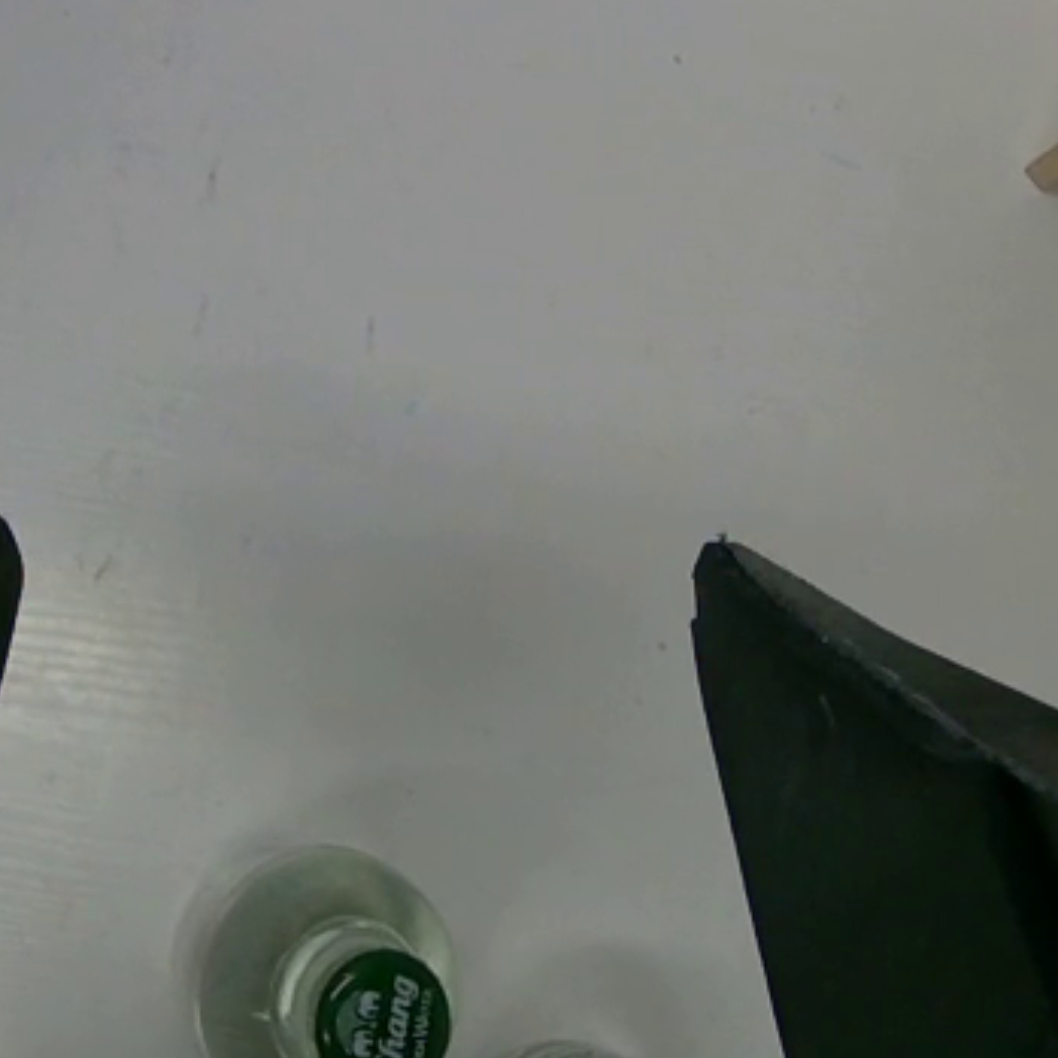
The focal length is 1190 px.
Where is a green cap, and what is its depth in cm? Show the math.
Position in the image: (386, 1004)
Endpoints: (316, 1026), (450, 1026)
Apparent size = 450 - 316 = 134 px
Real size: about 2.6 cm
Distance = focal length * real size / apparent size = 1190 * 2.6 / 134 = 23.1 cm
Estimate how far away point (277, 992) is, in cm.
24.7
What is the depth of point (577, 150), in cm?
51.2
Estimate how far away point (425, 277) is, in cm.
47.4
